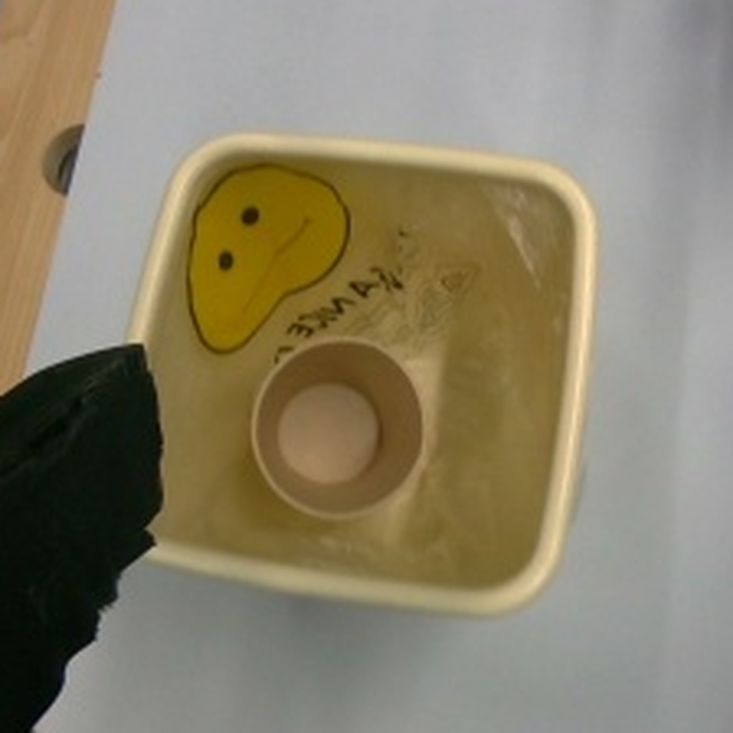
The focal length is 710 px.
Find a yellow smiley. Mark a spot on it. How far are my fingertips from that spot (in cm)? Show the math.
Where the fingertips would meet: at (503, 391), depth ≈ 11.2 cm
Yellow smiley: at (266, 253), depth ≈ 30.2 cm
Forward = object depth − fingertip depth = 30.2 − 11.2 = 19.0 cm
Right of the fingertips ≈ -8.2 cm
Down from the fingertips ≈ -4.7 cm
Straight-line distance = √(forward² + right² + down²) = √(19.0² + (-8.2)² + (-4.7)²) = 21.2 cm
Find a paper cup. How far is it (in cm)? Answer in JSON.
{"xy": [338, 433], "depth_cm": 36.4}
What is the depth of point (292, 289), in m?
0.32
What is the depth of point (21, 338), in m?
0.44
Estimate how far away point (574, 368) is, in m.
0.23
